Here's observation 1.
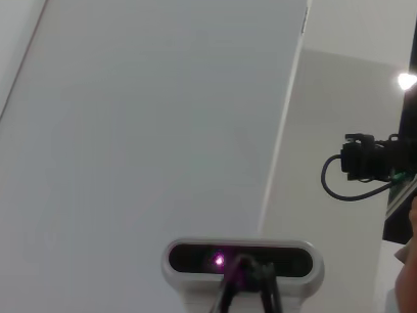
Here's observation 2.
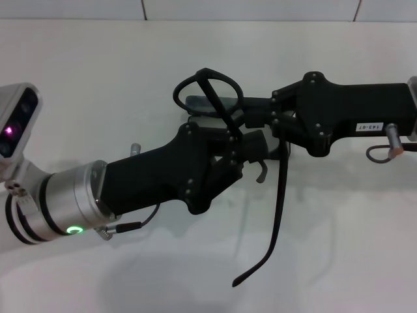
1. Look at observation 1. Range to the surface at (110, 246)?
Approximately 75.3 cm
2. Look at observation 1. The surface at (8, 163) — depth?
Approximately 79.4 cm
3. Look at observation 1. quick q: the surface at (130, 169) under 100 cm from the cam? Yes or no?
Yes
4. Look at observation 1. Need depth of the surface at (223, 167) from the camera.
Approximately 77.7 cm
